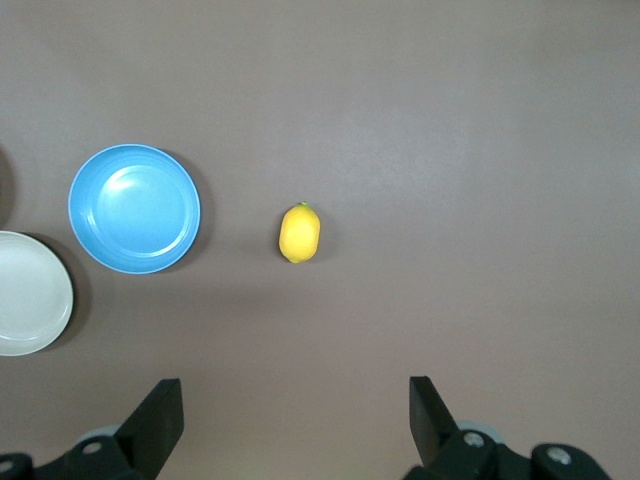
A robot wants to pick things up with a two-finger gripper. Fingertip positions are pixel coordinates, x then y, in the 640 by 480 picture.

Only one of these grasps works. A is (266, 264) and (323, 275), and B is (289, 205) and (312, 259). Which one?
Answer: B

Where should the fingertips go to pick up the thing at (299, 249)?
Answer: [[275, 228], [325, 236]]

